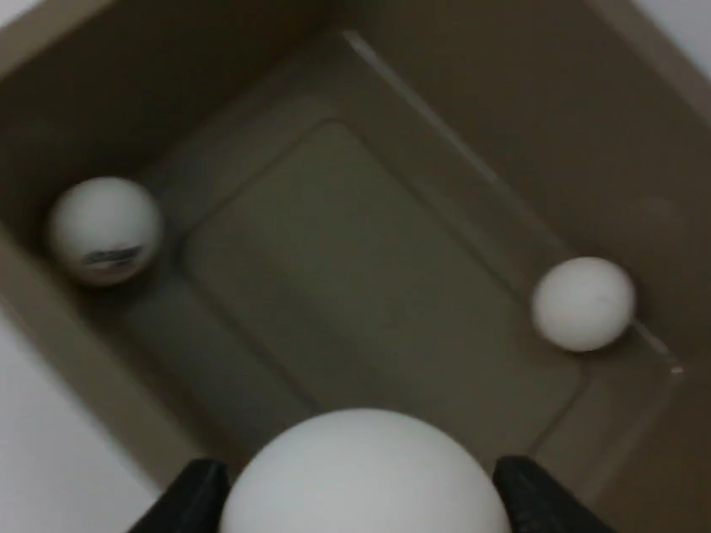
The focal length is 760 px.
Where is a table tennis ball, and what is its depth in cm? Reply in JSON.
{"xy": [363, 523], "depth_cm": 9.5}
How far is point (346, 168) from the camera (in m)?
0.34
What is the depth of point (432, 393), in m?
0.32
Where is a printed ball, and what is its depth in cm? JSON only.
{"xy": [105, 228], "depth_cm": 26.9}
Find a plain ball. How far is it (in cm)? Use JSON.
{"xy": [583, 304], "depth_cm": 31.4}
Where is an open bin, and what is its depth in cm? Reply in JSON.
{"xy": [13, 295], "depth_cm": 20.5}
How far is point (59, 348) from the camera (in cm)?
20.5
